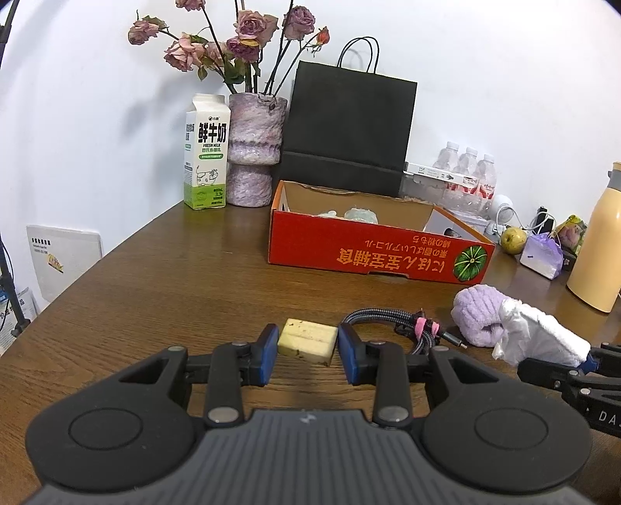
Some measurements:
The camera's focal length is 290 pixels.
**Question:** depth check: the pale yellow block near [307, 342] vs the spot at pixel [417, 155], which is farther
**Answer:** spot at pixel [417, 155]

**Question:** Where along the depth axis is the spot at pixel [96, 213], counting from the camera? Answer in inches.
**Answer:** 27.9

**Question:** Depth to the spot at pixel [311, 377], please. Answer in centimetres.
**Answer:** 20.7

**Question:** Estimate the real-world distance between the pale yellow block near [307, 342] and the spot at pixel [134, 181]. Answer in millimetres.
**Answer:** 766

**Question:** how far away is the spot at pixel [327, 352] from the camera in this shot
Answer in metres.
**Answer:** 0.137

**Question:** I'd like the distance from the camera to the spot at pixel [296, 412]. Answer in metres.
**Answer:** 0.061

